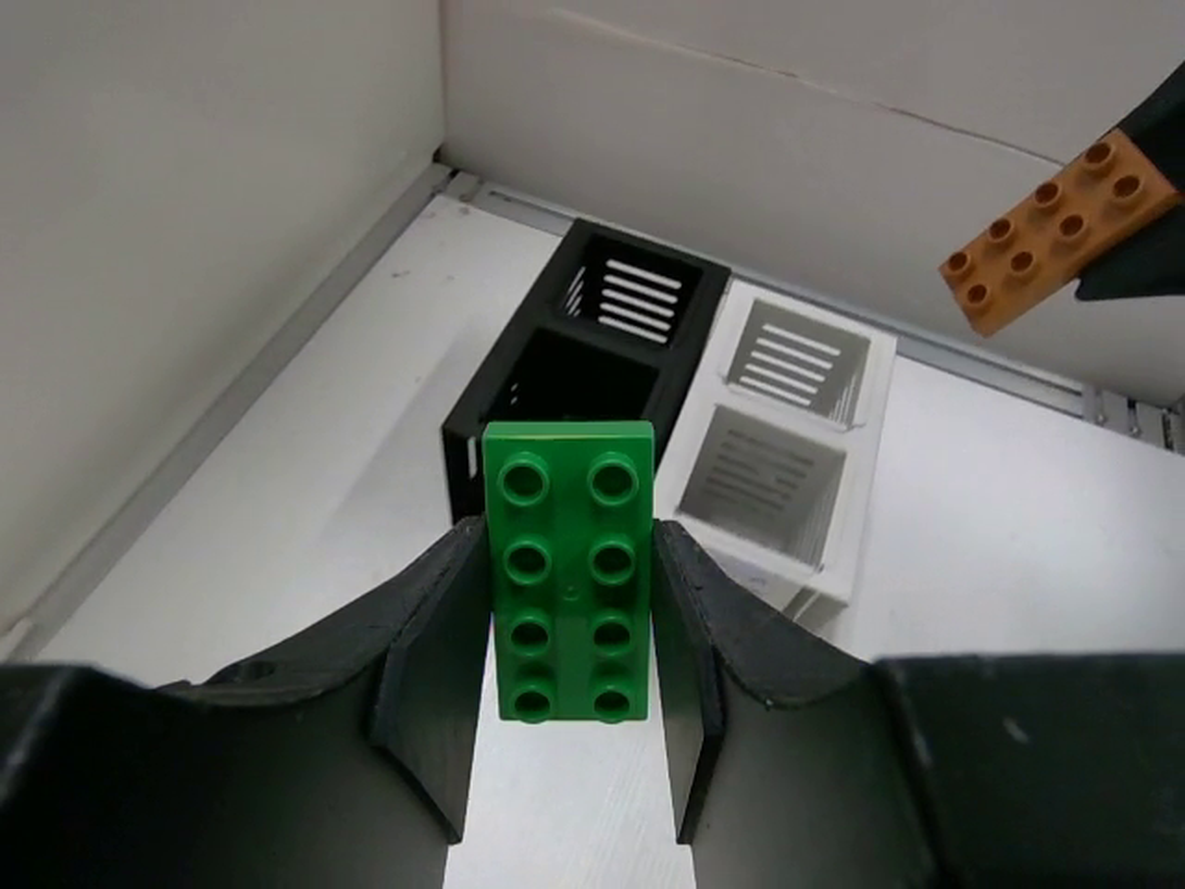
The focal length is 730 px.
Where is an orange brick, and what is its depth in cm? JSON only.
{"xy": [1108, 193], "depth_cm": 21.9}
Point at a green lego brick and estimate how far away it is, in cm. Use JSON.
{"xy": [569, 486], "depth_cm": 13.6}
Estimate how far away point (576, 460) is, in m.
0.134
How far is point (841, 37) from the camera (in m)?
0.536
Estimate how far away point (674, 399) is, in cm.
39.4
